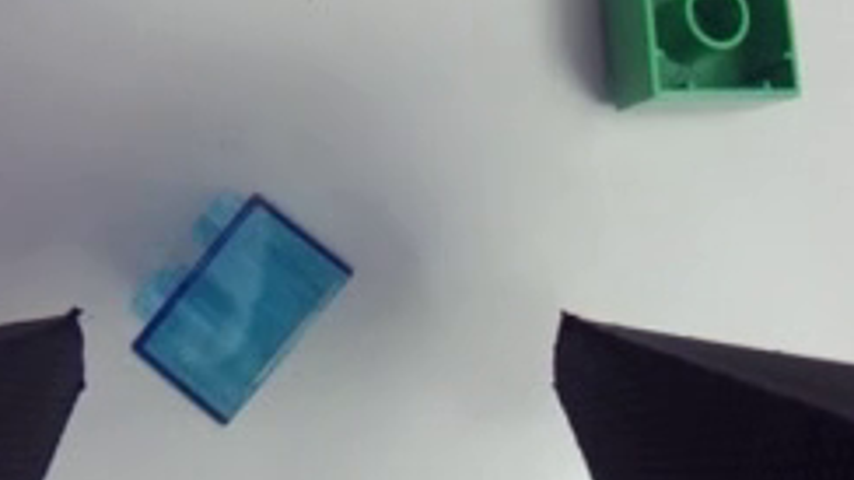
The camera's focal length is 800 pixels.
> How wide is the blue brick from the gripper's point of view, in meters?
0.020
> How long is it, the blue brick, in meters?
0.031
